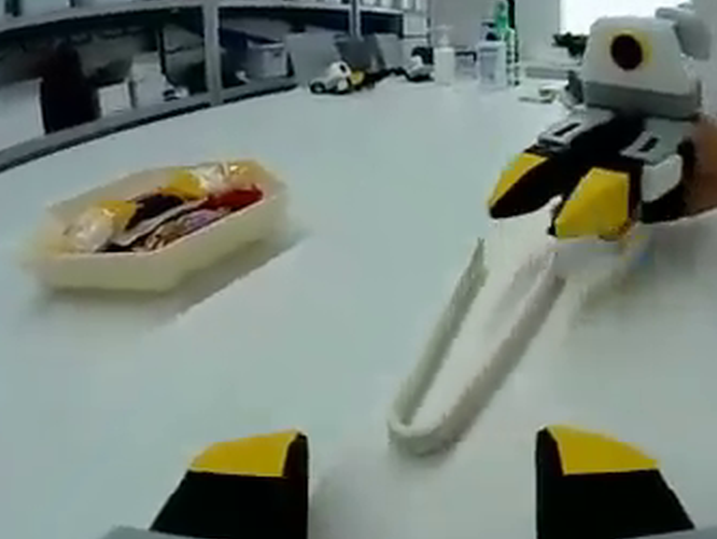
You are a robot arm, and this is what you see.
Query: Figure out whether the spot at pixel column 647, row 186 or the spot at pixel column 143, row 460 is nearer the camera.
a: the spot at pixel column 647, row 186 b: the spot at pixel column 143, row 460
Result: b
Query: Which is further off, the spot at pixel column 151, row 352 or the spot at pixel column 82, row 156?
a: the spot at pixel column 82, row 156 b: the spot at pixel column 151, row 352
Result: a
Query: Less than 30 mm between the lens and the spot at pixel column 612, row 473?
a: Yes b: No
Result: b
Query: Which of these is closer to the viewer: the spot at pixel column 500, row 87 or the spot at pixel column 164, row 255?
a: the spot at pixel column 164, row 255 b: the spot at pixel column 500, row 87
Result: a
Query: I want to know how far the spot at pixel column 647, row 186 is from the spot at pixel column 500, row 87.
a: 610 mm b: 1083 mm c: 343 mm
Result: b
